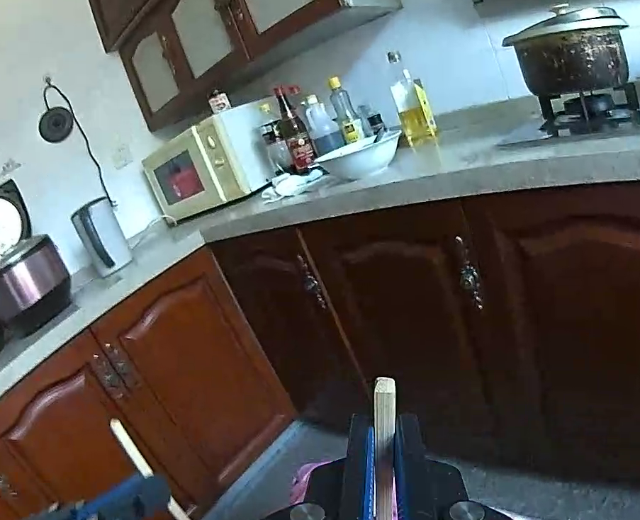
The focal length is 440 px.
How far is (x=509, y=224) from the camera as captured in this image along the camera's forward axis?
66.1 centimetres

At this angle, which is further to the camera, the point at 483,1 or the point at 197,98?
the point at 197,98

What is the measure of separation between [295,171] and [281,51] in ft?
1.26

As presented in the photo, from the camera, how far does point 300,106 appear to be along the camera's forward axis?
1236mm

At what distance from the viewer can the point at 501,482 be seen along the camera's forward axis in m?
0.92

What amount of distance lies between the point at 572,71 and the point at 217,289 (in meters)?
1.06

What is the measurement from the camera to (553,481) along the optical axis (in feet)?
2.78

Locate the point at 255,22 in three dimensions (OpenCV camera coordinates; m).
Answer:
(-0.202, -0.691, 1.126)

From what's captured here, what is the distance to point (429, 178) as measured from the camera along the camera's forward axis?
2.292ft

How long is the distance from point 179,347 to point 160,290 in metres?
0.17

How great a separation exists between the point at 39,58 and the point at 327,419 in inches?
69.18

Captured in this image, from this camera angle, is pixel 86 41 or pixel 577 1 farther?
pixel 86 41

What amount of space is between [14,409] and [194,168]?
93.5 cm

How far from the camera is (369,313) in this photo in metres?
0.98

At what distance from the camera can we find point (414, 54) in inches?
46.34

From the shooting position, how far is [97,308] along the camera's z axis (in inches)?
39.66

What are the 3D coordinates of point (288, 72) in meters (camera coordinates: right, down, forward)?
(-0.130, -0.686, 1.494)

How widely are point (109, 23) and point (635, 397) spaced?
2068 mm

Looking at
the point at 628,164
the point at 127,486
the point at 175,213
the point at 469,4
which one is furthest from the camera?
the point at 175,213

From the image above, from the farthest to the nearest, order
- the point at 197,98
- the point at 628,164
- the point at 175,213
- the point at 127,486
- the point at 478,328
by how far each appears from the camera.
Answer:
1. the point at 175,213
2. the point at 197,98
3. the point at 478,328
4. the point at 628,164
5. the point at 127,486

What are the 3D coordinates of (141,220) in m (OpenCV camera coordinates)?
(-0.718, -0.172, 1.655)

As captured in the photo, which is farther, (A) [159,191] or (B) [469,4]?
(A) [159,191]

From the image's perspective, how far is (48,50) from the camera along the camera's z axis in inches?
53.21
